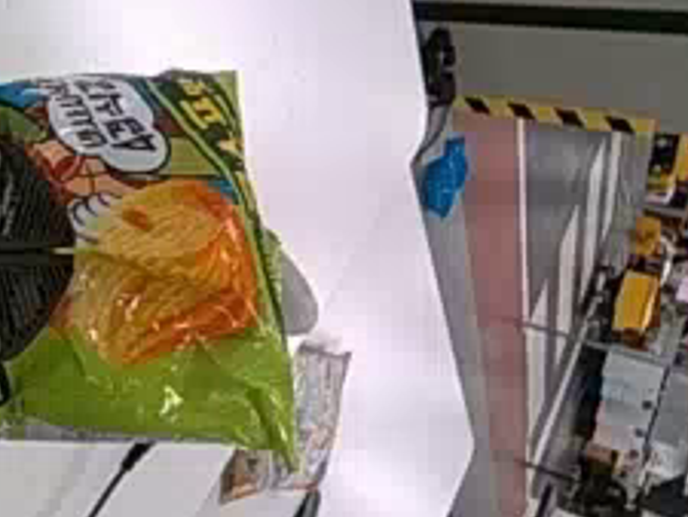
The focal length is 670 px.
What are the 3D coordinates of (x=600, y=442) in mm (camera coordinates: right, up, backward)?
(2528, -1827, -6863)

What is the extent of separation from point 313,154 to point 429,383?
26.56 inches

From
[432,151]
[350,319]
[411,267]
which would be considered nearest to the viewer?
[350,319]

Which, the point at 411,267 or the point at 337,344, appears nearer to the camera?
the point at 337,344

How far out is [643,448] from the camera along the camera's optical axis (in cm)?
676.6

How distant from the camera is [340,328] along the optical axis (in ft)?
2.585

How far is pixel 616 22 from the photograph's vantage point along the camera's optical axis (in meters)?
1.493

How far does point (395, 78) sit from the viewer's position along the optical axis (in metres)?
0.691

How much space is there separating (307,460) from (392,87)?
15.63 inches

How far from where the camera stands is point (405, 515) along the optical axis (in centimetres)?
122.2

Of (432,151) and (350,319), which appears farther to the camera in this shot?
(432,151)

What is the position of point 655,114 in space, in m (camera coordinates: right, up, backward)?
(1.113, 0.520, -2.487)

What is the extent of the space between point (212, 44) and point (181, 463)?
33.8 cm

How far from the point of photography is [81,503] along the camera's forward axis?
0.451 meters

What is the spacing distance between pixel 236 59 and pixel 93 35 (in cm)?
12.7

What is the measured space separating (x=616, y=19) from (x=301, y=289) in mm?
1307

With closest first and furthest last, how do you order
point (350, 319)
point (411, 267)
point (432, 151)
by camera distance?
point (350, 319), point (411, 267), point (432, 151)

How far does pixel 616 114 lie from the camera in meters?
2.559

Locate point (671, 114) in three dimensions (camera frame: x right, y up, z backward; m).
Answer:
(1.153, 0.513, -2.459)

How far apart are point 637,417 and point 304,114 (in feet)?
23.167

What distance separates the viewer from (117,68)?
37.5cm

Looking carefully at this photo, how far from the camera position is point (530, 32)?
2.457 metres

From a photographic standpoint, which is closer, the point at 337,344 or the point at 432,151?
the point at 337,344
